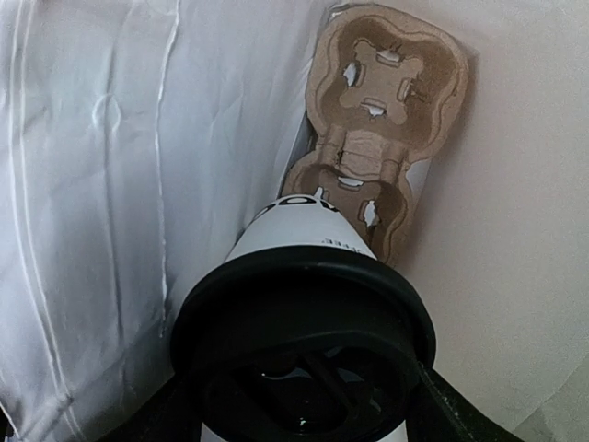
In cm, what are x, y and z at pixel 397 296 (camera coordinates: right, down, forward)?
(2.6, 2.1, 7.9)

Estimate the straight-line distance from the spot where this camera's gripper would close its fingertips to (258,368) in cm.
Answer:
2.6

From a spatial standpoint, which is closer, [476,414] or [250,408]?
[476,414]

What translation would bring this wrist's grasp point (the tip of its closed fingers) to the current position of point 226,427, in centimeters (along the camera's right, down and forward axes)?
(-2.3, 0.8, -1.5)

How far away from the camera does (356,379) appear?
0.077 metres

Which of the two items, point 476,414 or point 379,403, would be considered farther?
point 379,403

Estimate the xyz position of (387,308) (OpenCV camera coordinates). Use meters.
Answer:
(0.024, 0.024, 0.078)

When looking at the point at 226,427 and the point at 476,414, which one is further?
the point at 226,427

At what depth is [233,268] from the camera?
79 millimetres

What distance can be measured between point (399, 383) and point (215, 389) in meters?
0.050

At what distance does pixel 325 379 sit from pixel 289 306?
0.023 metres

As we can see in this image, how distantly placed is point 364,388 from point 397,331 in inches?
0.79

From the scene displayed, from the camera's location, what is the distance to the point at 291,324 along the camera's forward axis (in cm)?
6.8

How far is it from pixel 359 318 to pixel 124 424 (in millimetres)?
64

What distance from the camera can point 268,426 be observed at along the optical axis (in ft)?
0.257

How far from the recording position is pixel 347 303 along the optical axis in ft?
0.241

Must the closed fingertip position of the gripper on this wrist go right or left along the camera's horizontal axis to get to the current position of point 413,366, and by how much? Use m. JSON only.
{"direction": "right", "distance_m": 0.028}

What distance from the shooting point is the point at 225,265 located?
81 mm

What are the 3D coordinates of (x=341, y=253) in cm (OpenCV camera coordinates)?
(1.1, 0.9, 7.9)

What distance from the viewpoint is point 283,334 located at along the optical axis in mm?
66

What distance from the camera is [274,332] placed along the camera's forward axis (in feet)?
0.222

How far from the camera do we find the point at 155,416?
63 mm
